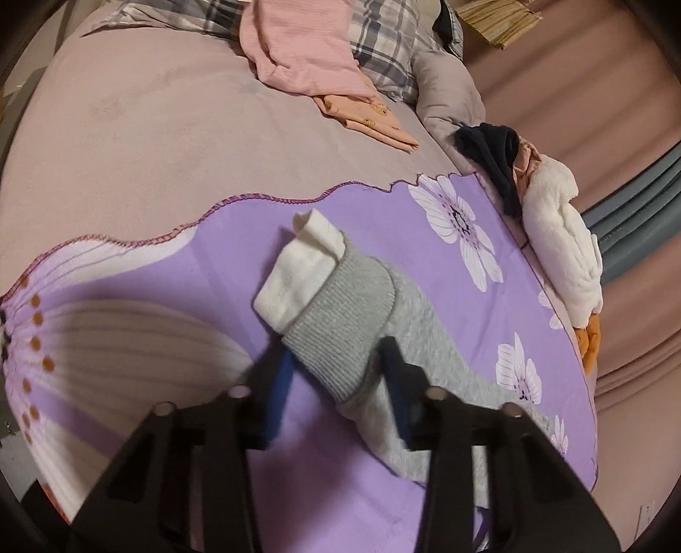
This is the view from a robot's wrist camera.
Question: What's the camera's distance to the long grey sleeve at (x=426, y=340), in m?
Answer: Depth: 0.141 meters.

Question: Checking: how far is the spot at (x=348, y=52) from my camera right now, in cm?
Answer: Its depth is about 28.9 centimeters.

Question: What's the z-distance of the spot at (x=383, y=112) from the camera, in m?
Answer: The spot at (x=383, y=112) sits about 0.347 meters away.

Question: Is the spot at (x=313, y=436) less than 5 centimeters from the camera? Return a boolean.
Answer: false

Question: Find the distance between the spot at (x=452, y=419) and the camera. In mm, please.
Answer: 64 millimeters.

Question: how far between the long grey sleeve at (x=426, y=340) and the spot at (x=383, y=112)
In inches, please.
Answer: It's about 14.2 inches.

